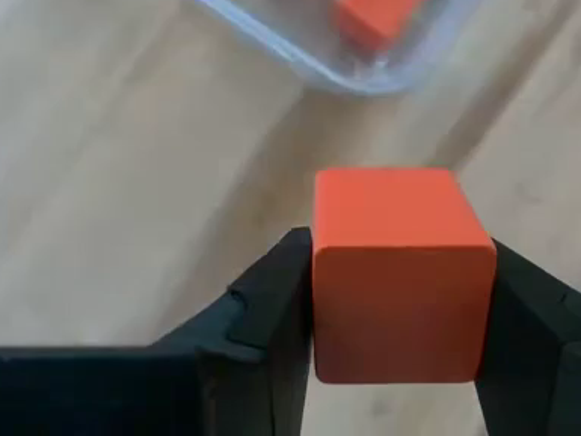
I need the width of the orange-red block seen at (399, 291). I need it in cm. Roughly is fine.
3 centimeters
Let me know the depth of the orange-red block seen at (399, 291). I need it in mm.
81 millimeters
